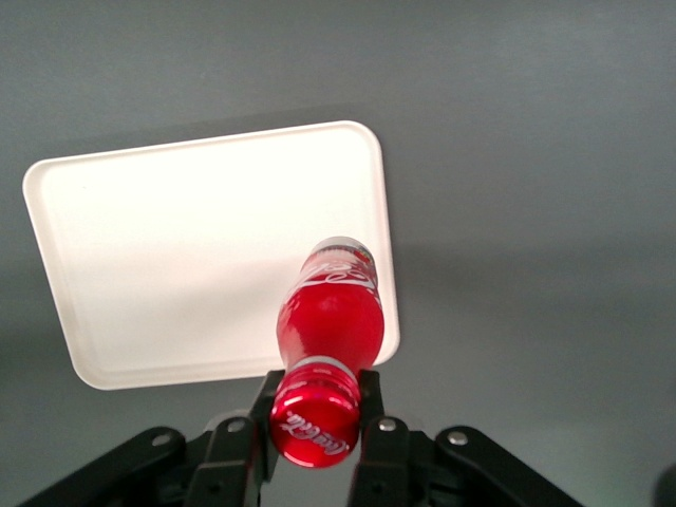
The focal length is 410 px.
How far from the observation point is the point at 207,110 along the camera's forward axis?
42.0 cm

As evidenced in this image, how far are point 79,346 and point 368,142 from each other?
41.0 centimetres

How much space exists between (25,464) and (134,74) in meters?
0.50

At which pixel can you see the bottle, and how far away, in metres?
[332,316], 0.178 metres

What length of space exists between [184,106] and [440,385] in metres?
0.42

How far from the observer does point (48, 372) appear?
0.49 metres

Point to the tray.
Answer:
(158, 254)

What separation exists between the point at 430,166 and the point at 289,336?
0.31m

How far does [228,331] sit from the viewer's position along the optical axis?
47.1cm

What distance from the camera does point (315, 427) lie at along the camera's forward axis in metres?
0.13

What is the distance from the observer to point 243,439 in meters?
0.11

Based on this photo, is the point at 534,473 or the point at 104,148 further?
the point at 104,148

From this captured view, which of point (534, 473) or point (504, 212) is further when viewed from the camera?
point (504, 212)

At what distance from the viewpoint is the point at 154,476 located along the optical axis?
0.10 meters

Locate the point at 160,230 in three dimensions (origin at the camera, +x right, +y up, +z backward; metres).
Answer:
(-0.201, 0.026, -0.446)

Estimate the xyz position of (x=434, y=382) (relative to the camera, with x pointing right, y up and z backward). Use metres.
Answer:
(0.109, -0.153, -0.483)

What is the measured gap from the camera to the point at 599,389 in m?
0.48

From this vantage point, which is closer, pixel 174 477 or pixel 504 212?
pixel 174 477

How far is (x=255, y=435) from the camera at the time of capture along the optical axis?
4.40 inches
